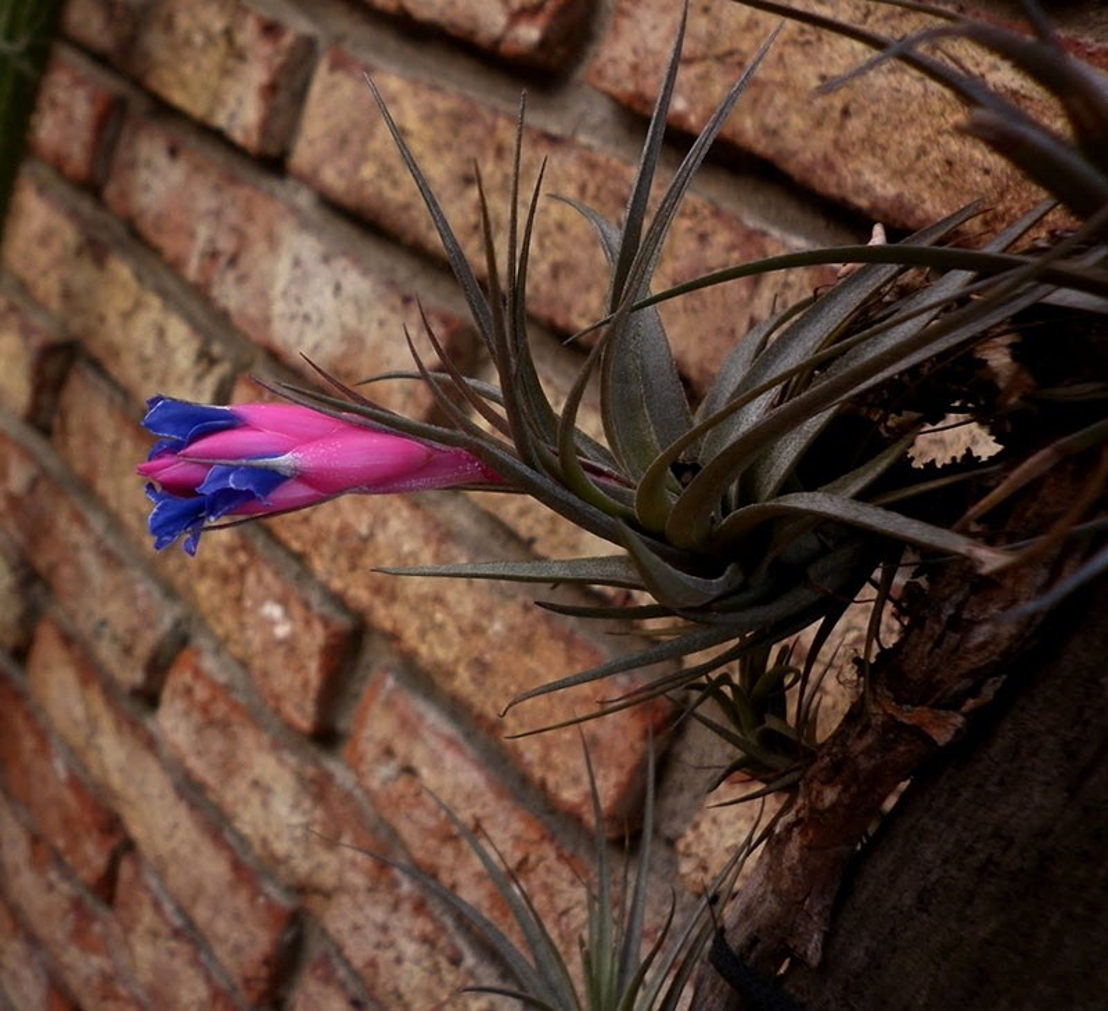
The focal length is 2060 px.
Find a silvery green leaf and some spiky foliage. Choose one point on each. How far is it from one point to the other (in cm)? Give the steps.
Silvery green leaf: pixel (538, 572), depth ≈ 50.5 cm
Spiky foliage: pixel (605, 928), depth ≈ 62.2 cm
Offset in the image plane ≈ 11.3 cm
Depth offset = 62.2 − 50.5 = 11.7 cm
Distance = √(offset in the image plane² + depth offset²) = √(11.3² + 11.7²) = 16.3 cm
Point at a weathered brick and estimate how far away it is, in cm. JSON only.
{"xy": [561, 231], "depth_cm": 81.6}
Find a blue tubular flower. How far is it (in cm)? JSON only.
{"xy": [277, 463], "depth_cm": 51.0}
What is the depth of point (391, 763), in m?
0.906
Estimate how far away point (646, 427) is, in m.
0.534
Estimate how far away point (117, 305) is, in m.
1.089
